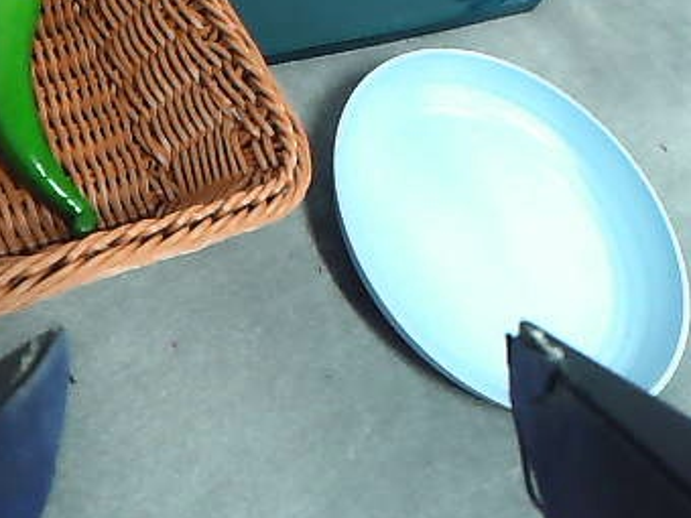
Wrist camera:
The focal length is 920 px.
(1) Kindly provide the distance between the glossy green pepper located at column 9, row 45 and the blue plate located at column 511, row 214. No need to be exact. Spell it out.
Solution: twenty-six centimetres
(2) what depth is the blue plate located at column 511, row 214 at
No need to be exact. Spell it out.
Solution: forty-seven centimetres
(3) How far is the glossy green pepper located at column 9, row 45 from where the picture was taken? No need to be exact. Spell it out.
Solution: thirty-four centimetres
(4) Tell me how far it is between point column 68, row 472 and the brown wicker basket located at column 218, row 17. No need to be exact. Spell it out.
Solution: eighteen centimetres
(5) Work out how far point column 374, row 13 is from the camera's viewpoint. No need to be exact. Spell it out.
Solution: fifty centimetres
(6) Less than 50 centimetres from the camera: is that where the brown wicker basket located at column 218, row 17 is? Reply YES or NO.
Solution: YES
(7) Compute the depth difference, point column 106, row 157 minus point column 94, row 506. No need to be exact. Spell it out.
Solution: five centimetres
